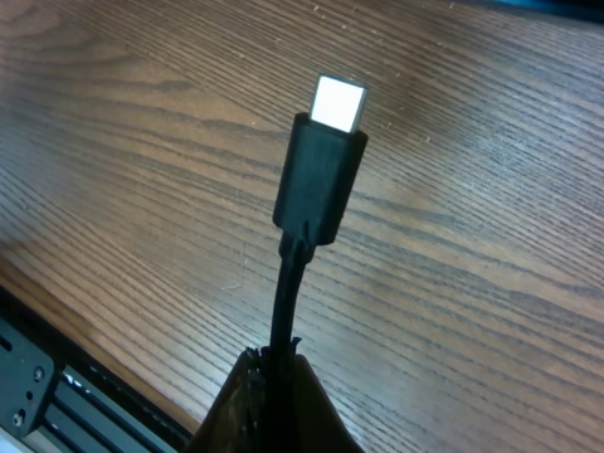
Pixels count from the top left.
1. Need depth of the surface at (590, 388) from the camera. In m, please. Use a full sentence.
The camera sees the surface at (590, 388) at a depth of 0.210 meters.
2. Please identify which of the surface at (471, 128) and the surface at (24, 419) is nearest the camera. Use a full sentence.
Looking at the surface at (471, 128) and the surface at (24, 419), the camera sits closer to the surface at (471, 128).
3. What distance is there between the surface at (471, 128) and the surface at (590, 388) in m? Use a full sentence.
The estimated distance from the surface at (590, 388) to the surface at (471, 128) is 0.143 meters.
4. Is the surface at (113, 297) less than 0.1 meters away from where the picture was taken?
no
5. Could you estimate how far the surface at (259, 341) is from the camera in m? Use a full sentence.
The photo places the surface at (259, 341) at a depth of 0.255 meters.
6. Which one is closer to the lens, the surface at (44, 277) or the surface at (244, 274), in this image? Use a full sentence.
Looking at the surface at (44, 277) and the surface at (244, 274), what sits nearer the lens is the surface at (244, 274).
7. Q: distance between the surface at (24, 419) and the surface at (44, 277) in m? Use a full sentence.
In the real scene, the surface at (24, 419) and the surface at (44, 277) are separated by 0.099 meters, point to point.
